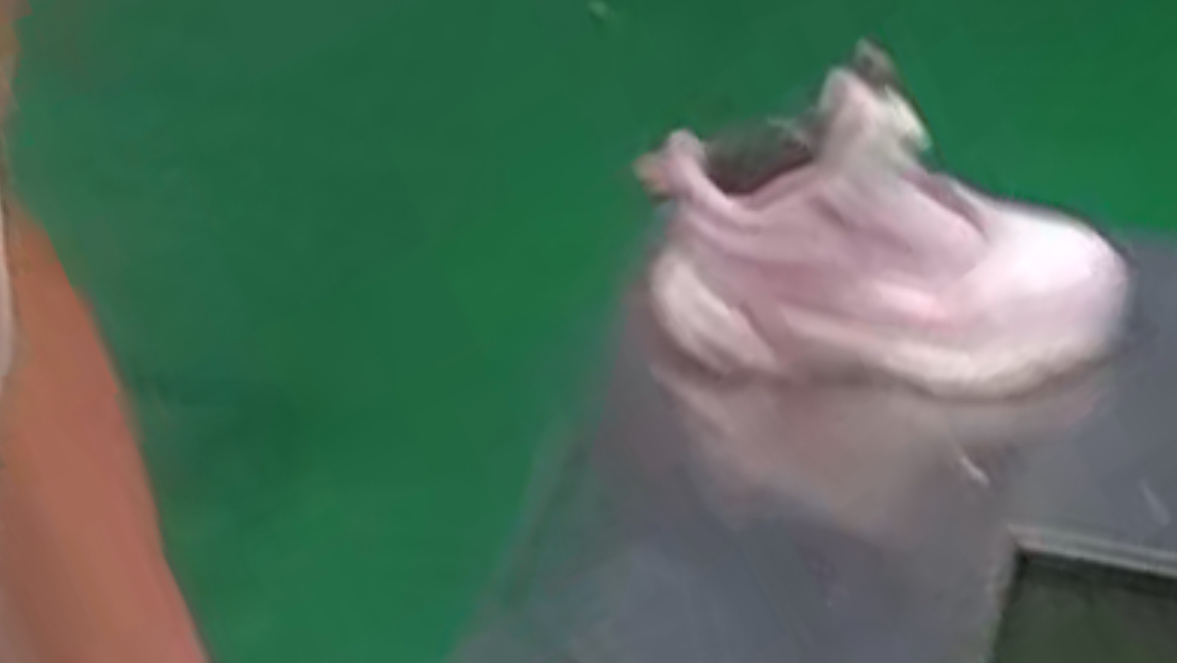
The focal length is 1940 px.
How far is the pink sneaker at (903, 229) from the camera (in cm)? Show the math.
Opposite edges: (650, 270), (1128, 270)
Actual span across the view ≈ 23.6 cm
Apparent span = 1128 - 650 = 478 px
Distance from the camera = focal length × actual span / apparent span = 1940 × 23.6 / 478 = 95.8 cm
